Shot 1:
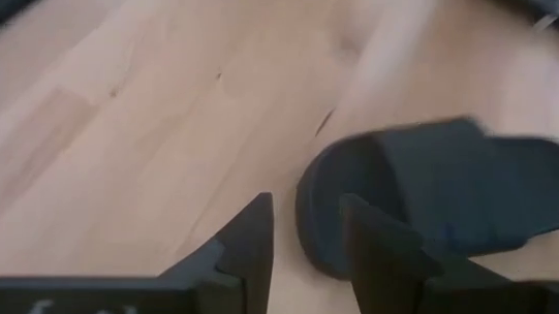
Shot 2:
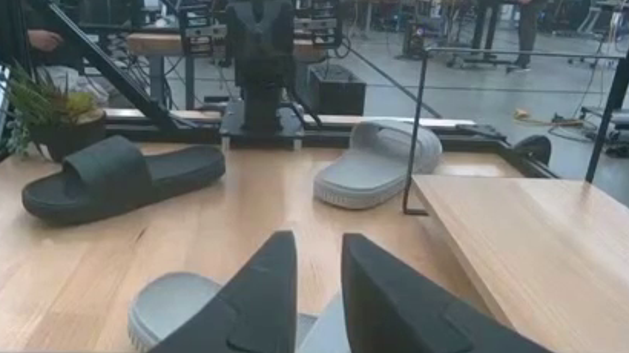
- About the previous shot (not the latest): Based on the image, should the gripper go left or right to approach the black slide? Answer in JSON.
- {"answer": "right"}
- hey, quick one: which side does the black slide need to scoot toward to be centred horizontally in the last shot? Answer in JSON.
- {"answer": "right"}
